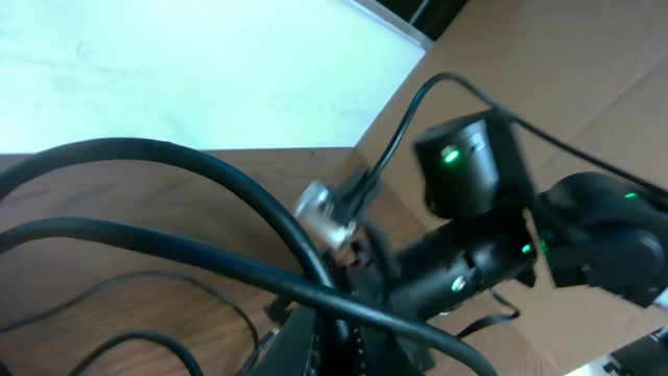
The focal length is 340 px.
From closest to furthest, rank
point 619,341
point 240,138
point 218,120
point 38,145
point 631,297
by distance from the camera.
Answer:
point 631,297 < point 38,145 < point 218,120 < point 240,138 < point 619,341

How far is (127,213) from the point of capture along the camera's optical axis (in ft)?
1.541

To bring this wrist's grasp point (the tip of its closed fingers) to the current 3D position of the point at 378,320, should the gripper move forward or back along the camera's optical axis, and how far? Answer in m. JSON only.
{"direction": "back", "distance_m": 0.022}

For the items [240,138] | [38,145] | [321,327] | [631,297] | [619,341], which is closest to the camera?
[321,327]

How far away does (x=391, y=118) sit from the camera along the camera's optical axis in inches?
39.84

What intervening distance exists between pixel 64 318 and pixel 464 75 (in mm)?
925

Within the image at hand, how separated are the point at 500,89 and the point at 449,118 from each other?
0.141 metres

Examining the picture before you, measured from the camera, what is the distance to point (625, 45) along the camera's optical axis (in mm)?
700

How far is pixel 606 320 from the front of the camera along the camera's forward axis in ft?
2.523

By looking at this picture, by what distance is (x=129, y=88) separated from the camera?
1.542 feet

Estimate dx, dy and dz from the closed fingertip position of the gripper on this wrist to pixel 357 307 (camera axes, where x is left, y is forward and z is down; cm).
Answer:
(-0.6, -2.0, -0.7)

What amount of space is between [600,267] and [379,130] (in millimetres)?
875

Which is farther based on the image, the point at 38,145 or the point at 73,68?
the point at 38,145

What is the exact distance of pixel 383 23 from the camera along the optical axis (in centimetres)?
73.3

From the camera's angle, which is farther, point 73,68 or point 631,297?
point 73,68

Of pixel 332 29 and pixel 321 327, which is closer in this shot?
pixel 321 327

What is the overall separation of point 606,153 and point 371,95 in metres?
0.565

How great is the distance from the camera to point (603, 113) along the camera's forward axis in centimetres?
73.2

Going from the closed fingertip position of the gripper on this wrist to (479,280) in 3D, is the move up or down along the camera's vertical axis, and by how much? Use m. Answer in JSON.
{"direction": "down", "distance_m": 0.027}

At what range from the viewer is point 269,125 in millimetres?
743

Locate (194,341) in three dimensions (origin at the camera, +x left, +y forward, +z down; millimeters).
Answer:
(169, 400, 181)

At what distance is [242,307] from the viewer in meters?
0.468

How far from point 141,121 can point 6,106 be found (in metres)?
0.155

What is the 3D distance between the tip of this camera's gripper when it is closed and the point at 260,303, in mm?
430

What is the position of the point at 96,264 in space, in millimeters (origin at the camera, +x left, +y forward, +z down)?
(284, 397, 90)

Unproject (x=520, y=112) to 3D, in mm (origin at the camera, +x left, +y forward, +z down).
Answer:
(-448, 823, -187)

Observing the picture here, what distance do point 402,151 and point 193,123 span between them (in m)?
0.605
